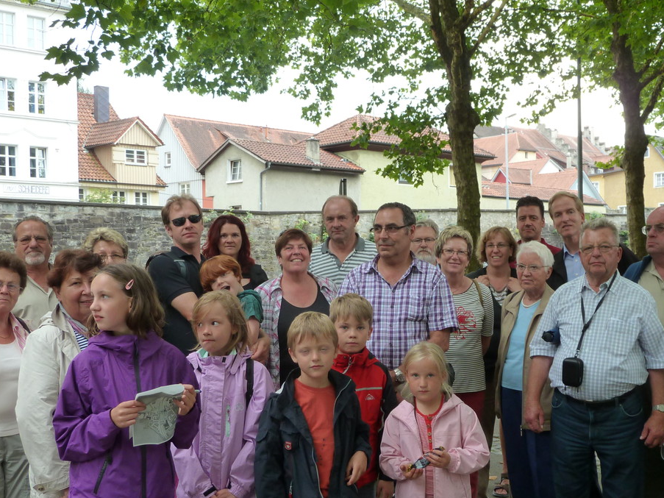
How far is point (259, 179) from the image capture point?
4479 cm

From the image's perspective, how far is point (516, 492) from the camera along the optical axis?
16.2 feet

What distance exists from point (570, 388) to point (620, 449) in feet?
1.43

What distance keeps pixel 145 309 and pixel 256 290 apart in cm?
146

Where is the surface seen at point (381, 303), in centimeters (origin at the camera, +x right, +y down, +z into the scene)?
(30, 33, 465)

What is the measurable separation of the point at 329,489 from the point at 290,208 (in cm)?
4234

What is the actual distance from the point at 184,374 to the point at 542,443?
8.27 feet

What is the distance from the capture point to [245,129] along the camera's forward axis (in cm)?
6419

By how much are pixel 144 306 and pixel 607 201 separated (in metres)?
70.5

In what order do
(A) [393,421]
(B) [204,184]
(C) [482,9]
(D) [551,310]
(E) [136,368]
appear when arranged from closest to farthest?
(E) [136,368] < (A) [393,421] < (D) [551,310] < (C) [482,9] < (B) [204,184]

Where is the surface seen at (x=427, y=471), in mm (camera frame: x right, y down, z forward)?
(481, 1123, 3772)

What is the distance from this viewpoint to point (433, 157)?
1566cm

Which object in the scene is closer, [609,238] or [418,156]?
[609,238]

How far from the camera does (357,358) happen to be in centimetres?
397

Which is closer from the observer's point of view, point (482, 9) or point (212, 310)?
point (212, 310)

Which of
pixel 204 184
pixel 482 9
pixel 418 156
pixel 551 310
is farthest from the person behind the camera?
pixel 204 184

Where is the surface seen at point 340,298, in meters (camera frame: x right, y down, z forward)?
(0.05, 0.26, 3.97)

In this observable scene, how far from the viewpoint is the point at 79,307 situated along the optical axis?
4.03m

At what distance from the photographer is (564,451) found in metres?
4.38

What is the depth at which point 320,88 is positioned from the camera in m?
16.9

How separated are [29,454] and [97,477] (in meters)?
0.69

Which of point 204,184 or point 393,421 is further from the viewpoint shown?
point 204,184

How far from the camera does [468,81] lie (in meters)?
12.1
